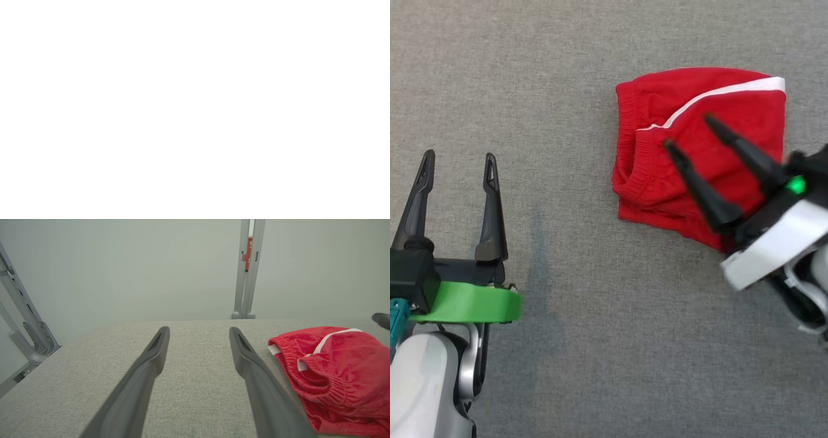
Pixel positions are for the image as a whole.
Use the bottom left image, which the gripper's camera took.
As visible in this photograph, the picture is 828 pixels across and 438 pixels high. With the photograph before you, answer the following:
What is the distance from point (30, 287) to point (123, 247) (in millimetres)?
510

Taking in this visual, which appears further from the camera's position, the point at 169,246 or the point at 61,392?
the point at 169,246

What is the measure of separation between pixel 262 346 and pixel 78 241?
0.749 m

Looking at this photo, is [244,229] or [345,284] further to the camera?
[345,284]

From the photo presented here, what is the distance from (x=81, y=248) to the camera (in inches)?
22.75

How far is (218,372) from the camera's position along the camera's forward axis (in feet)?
0.750

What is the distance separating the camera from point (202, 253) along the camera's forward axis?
0.585 m

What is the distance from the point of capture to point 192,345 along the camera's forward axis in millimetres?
291

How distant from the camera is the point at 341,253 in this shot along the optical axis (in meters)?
0.551

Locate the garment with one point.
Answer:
(338, 376)

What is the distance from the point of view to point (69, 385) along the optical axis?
22.8 cm

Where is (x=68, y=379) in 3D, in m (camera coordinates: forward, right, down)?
(0.240, -0.212, 0.093)

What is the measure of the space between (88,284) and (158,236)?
381mm

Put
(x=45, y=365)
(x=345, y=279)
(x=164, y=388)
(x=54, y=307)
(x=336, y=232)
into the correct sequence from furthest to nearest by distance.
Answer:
1. (x=54, y=307)
2. (x=345, y=279)
3. (x=336, y=232)
4. (x=45, y=365)
5. (x=164, y=388)

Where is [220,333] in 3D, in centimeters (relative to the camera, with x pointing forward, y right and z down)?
(32.9, 5.5, 2.0)

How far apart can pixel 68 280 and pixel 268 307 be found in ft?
3.003

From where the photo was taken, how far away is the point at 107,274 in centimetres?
62.9

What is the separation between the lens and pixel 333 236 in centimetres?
52.3
